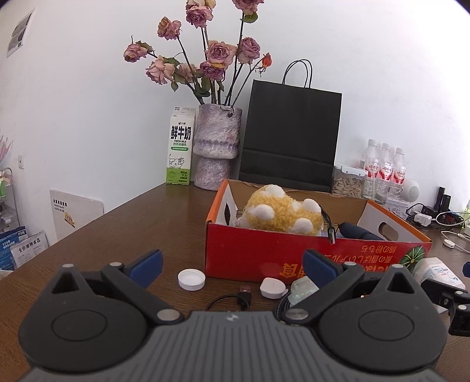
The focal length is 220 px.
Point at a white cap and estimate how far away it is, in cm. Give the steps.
Location: (192, 280)
Endpoints: (177, 280), (205, 280)
Size in pixels = 205 - 177 = 28 px
Physical size ≈ 3.0 cm
Depth = focal length · physical size / size in pixels = 220 · 3.0 / 28 = 23.6 cm
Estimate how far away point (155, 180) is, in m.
0.76
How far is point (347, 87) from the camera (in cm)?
58.1
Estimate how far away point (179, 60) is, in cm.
62.8
